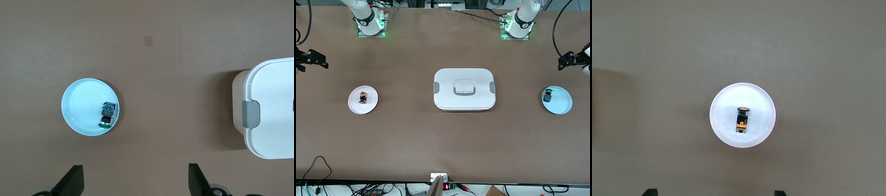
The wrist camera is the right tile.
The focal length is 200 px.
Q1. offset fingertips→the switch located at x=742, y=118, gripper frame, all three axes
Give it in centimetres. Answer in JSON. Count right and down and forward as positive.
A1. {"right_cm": 4.6, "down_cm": -2.7, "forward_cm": 37.8}

